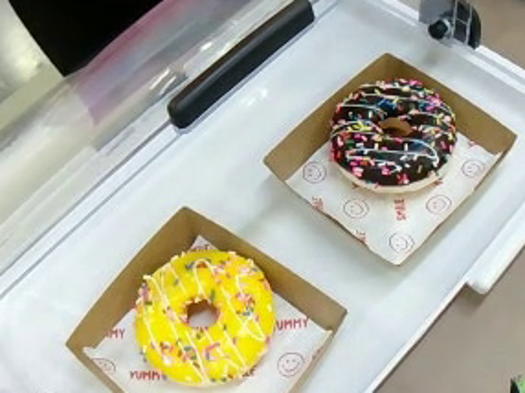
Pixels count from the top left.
If detections are sorted by top-left-origin y in ascending order, which comes first, the sprinkled donut located at (391, 138) or the yellow donut located at (191, 355)?
the sprinkled donut
Does the sprinkled donut located at (391, 138) fall inside the left half of the frame?
no
Which side of the yellow donut located at (191, 355) needs a block so the sprinkled donut located at (391, 138) can't slide sideways into it, right or left, from the camera's view?
right
In a y-up frame laid over the photo, is the y component of the offset vector from the sprinkled donut located at (391, 138) toward the yellow donut located at (191, 355) negative or positive?
negative
